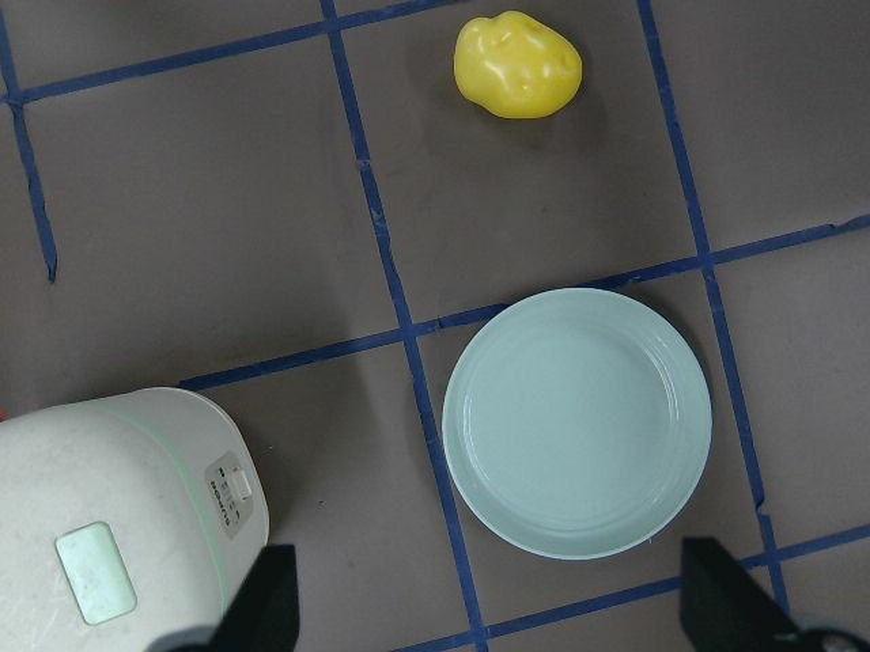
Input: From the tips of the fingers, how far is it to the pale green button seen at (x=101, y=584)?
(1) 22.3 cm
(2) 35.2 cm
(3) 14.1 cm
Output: 1
